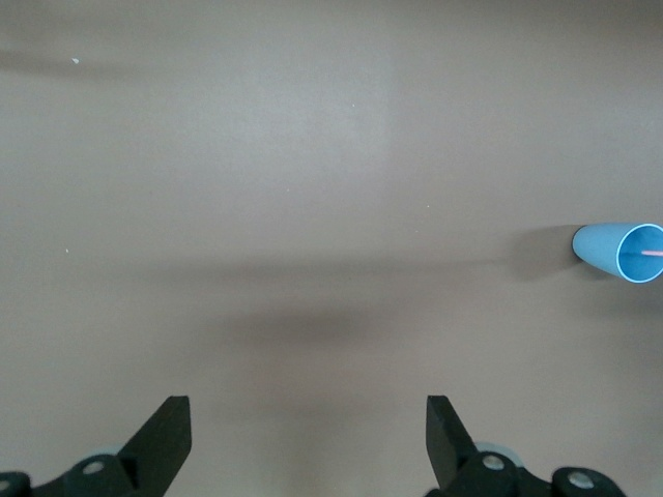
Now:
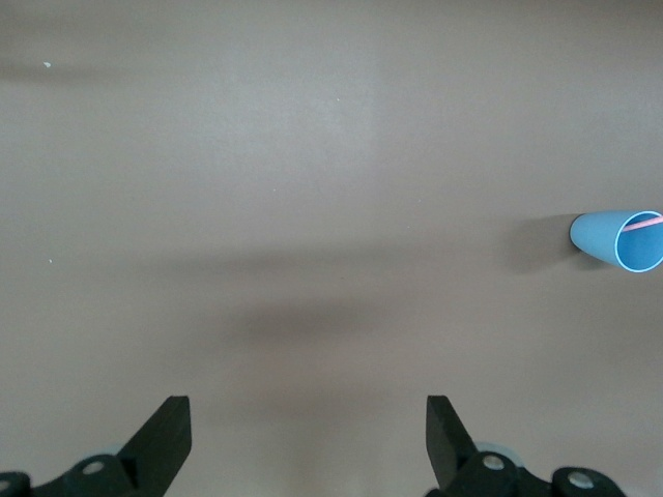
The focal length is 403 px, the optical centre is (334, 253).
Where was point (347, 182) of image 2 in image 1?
[359, 186]
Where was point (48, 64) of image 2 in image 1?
[76, 60]
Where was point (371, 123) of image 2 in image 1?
[384, 129]
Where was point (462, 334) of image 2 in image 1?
[465, 339]
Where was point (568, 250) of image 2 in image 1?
[570, 259]
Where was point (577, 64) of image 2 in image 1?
[584, 81]
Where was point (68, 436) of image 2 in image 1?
[74, 425]
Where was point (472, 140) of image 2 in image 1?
[481, 149]
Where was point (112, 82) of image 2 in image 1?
[136, 79]
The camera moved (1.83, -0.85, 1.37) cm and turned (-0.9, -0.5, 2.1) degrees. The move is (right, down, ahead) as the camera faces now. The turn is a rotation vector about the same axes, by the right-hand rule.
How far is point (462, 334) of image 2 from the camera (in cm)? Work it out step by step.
In image 1: (465, 339)
Lens distortion: small
Without the rotation = (465, 339) rotated by (0.9, 0.5, -2.1) degrees = (471, 328)
Disparity in x = 471 − 462 = 9 px, too small to triangulate
Depth by eye ≈ 61.6 cm
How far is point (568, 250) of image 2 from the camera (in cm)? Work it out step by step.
In image 1: (570, 259)
Lens distortion: small
Without the rotation = (570, 259) rotated by (0.9, 0.5, -2.1) degrees = (575, 244)
Disparity in x = 575 − 568 = 7 px, too small to triangulate
Depth by eye ≈ 60.6 cm
